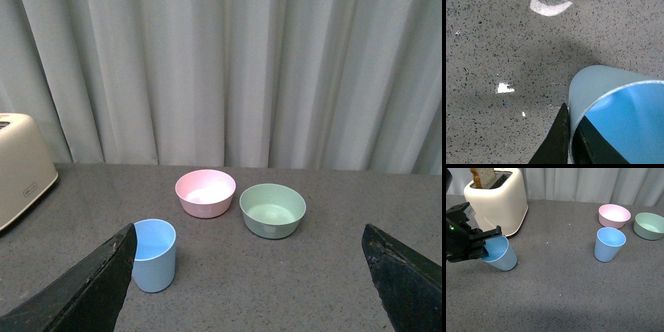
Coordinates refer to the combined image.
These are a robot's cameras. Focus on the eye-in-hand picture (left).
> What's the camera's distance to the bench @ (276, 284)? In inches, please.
Depth: 15.9 in.
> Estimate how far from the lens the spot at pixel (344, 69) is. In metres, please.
The spot at pixel (344, 69) sits about 0.616 m away.
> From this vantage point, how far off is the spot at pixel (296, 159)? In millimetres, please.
The spot at pixel (296, 159) sits about 707 mm away.
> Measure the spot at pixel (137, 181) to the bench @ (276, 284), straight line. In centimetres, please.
About 38.9 cm.
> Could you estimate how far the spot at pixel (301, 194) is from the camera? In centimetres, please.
Approximately 59.9 cm.
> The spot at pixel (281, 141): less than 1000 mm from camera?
Yes.
